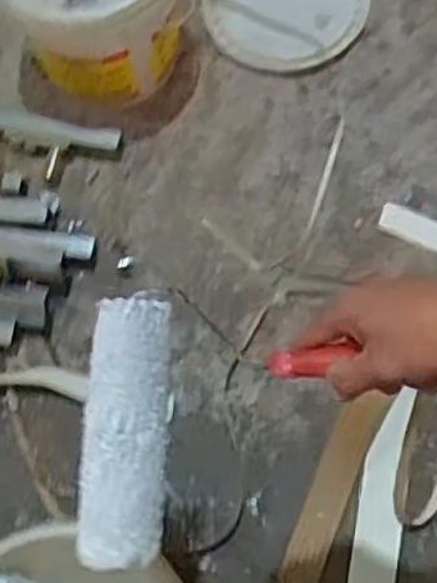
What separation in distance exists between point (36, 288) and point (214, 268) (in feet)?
0.92

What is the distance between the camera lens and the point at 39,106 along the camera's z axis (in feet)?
4.29

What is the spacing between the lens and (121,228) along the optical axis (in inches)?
51.71

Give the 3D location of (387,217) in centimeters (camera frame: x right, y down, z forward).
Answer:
(27.2, -12.0, 132.5)

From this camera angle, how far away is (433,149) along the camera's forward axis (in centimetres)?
140.2

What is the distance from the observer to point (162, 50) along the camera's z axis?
4.394ft

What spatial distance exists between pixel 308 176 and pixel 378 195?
0.12m

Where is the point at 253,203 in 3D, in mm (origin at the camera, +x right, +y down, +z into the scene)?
(56, -144, 1332)

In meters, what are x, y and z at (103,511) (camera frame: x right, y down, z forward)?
(-0.093, 0.177, 0.680)

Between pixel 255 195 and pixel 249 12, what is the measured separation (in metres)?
0.33

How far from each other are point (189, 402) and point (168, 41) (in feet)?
1.94

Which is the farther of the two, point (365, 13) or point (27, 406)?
point (365, 13)

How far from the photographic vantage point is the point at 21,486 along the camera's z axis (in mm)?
1223

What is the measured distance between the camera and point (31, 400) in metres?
1.25

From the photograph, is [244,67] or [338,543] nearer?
[338,543]

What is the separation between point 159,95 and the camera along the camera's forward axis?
1.38m

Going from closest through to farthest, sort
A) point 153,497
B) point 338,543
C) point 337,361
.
point 337,361 < point 153,497 < point 338,543

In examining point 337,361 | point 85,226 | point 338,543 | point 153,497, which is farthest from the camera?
point 85,226

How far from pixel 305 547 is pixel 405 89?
2.528 ft

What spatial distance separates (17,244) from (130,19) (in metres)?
0.39

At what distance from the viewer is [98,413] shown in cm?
67.7

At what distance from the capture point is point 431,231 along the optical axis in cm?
132.2

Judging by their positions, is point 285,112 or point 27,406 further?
point 285,112
